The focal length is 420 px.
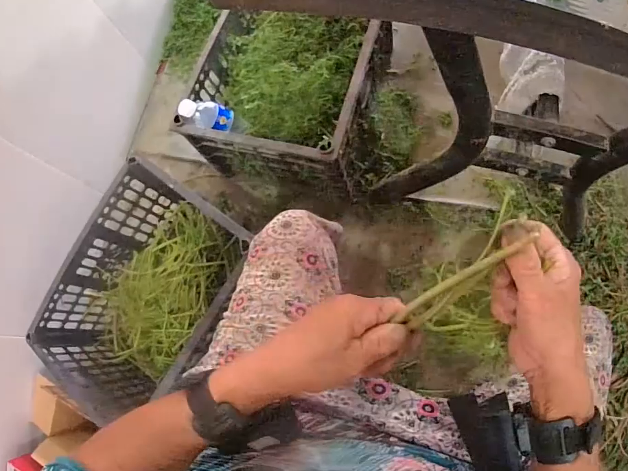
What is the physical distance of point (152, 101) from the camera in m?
1.122

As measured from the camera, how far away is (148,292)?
31.37 inches

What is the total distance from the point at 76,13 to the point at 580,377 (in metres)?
1.132

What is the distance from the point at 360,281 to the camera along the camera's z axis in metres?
0.964

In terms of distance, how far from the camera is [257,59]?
2.775 ft

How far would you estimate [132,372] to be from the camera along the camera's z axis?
914 millimetres

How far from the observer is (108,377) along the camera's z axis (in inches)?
32.80

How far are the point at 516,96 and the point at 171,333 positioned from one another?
30.45 inches

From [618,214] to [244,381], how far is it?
3.201 ft

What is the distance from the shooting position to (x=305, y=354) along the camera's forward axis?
26.6 centimetres

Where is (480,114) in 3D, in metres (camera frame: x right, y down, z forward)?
(0.208, -0.151, 0.484)

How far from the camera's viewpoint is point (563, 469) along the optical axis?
231mm

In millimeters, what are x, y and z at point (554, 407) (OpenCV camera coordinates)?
(168, 120, 241)

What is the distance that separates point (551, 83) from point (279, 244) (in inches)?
17.85

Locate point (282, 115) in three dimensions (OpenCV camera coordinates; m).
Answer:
(-0.062, -0.235, 0.806)

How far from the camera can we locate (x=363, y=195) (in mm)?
964
